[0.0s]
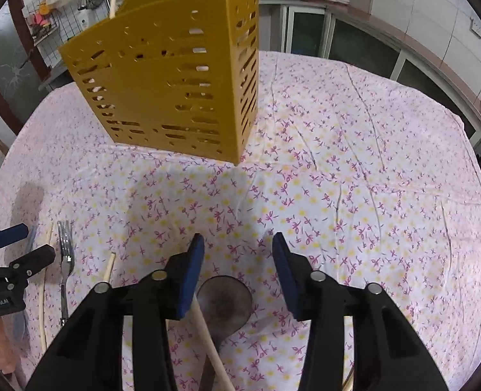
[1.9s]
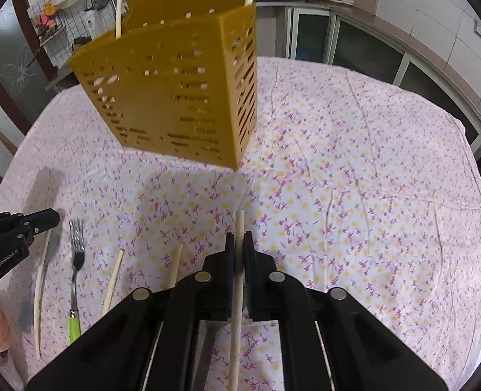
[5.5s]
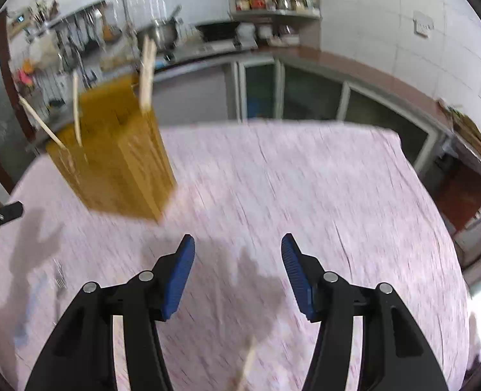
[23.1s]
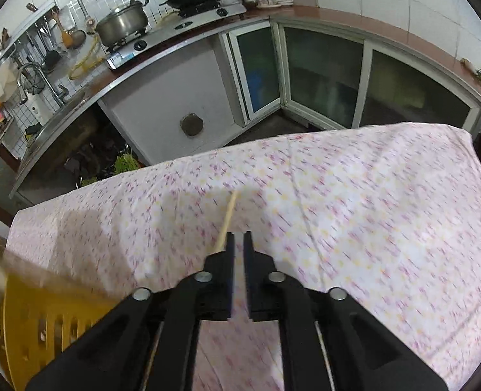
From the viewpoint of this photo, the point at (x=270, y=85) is 42.1 inches away.
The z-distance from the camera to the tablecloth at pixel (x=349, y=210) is 5.7 inches.
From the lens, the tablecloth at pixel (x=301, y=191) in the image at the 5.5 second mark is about 10.4 inches away.
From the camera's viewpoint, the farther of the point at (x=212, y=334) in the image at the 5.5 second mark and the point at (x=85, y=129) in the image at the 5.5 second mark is the point at (x=85, y=129) in the image at the 5.5 second mark.
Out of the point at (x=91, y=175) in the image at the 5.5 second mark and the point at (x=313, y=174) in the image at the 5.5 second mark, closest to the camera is the point at (x=91, y=175) in the image at the 5.5 second mark.
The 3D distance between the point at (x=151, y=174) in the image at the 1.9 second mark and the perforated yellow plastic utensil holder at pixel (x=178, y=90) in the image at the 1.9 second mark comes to 3.8 inches.
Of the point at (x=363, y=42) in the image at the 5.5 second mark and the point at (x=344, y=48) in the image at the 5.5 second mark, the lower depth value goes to the point at (x=363, y=42) in the image at the 5.5 second mark.
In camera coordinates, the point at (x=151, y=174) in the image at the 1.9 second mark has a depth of 7.1 inches.
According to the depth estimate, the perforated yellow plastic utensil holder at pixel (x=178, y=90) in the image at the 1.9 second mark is 4.4 inches from the camera.
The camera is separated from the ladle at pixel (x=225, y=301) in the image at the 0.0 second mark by 4.6 inches.
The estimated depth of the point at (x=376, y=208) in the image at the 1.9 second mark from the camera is 5.9 inches.
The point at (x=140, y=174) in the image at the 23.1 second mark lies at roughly 8.6 inches from the camera.
